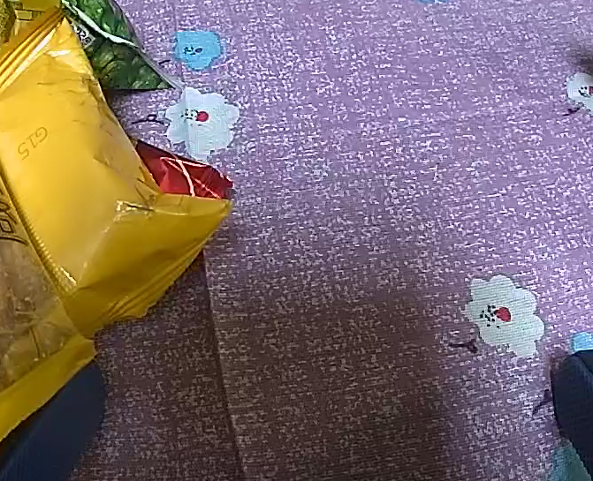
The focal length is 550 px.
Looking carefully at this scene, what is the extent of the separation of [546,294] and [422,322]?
0.031 m

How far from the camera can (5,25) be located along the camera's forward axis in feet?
0.430

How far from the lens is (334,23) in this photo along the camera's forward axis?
16.9 cm

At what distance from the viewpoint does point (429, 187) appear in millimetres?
136

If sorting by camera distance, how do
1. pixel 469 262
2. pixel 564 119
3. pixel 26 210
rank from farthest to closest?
pixel 564 119
pixel 469 262
pixel 26 210

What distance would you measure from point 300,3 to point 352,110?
0.054 meters

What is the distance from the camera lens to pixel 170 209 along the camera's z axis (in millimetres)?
104

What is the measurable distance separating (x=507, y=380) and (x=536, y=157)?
0.064 metres

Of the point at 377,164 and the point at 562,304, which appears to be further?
the point at 377,164

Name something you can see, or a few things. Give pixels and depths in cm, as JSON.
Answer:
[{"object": "green pea packet", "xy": [101, 27], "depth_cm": 12.9}, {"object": "plain yellow pack", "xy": [82, 159], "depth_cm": 10.2}]

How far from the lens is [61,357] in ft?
0.317

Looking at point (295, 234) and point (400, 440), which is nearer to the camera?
point (400, 440)

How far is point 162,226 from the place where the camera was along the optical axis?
102 mm

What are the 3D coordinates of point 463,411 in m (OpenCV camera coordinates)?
(0.035, 0.037, 0.107)

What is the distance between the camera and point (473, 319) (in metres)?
0.117

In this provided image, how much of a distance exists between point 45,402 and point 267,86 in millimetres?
107

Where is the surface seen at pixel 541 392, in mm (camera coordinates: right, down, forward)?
(53, 34, 107)

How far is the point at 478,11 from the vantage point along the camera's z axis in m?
0.171
